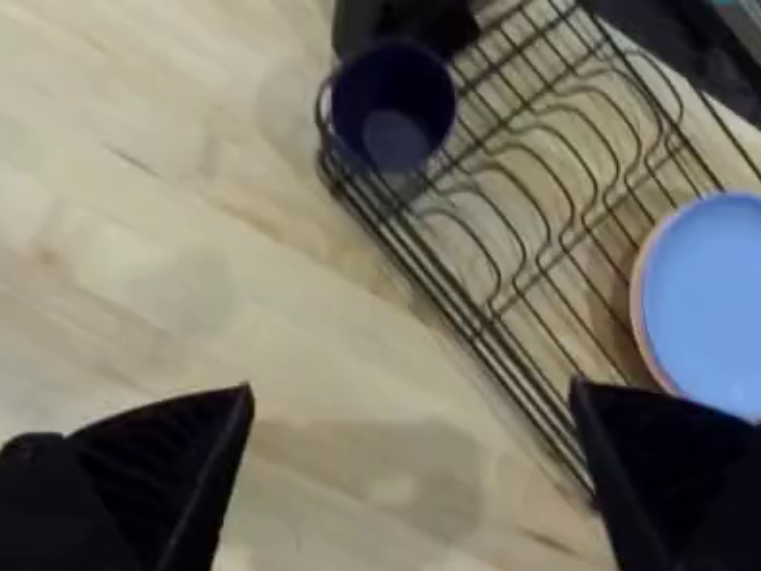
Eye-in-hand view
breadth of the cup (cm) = 8.3
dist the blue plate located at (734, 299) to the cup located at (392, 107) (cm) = 31.1
